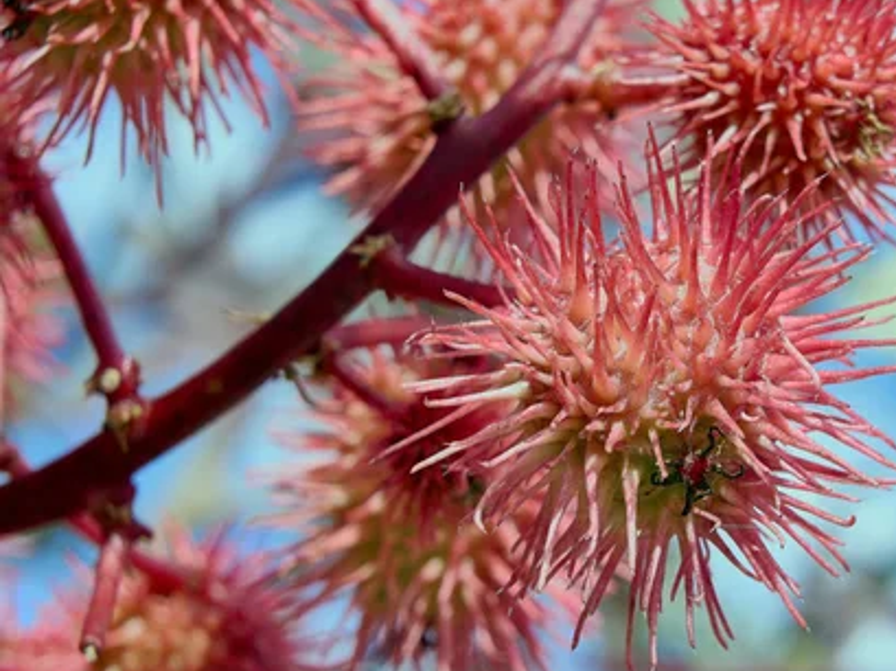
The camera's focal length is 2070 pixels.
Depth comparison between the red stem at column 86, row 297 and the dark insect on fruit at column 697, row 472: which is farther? That's the red stem.
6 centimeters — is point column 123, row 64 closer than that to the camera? nope
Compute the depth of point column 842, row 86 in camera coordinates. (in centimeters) Its depth is about 13.6 centimeters.
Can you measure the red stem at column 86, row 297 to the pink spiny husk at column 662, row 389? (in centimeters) 4.7 centimeters
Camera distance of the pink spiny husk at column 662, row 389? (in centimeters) I'd estimate 11.8 centimeters.
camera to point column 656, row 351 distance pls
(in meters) I'd estimate 0.118 meters.
